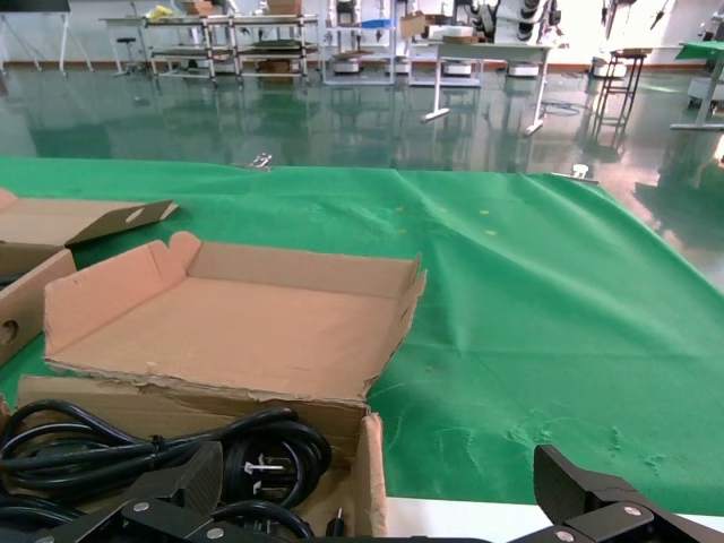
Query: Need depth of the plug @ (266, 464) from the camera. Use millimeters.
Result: 257 mm
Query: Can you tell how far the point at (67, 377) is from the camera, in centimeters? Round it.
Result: 30 cm
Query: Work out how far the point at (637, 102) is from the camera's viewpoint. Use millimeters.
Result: 4090 mm
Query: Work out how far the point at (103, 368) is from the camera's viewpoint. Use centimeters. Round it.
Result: 30 cm
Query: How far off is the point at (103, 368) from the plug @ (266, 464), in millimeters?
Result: 136 mm
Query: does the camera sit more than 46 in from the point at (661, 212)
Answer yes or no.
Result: Yes
